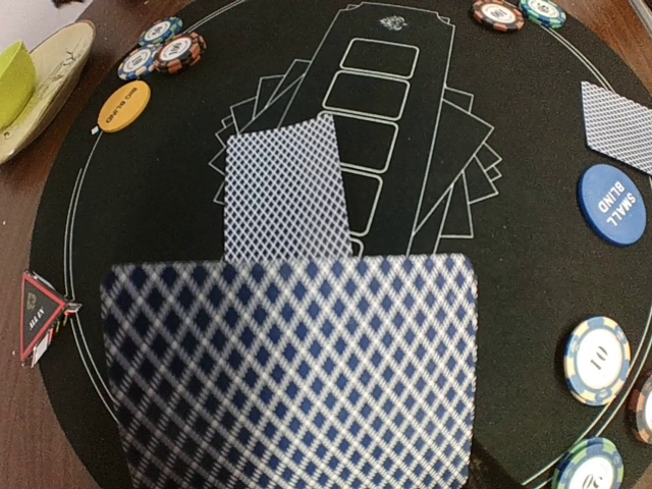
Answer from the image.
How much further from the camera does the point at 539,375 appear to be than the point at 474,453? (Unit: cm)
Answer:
approx. 6.4 cm
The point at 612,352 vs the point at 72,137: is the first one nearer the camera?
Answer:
yes
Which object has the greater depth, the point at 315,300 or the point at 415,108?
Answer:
the point at 415,108
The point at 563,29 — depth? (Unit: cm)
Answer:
approx. 19.2 cm
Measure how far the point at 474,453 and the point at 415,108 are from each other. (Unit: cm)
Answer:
approx. 17.1 cm
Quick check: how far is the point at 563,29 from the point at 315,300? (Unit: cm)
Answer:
approx. 30.0 cm
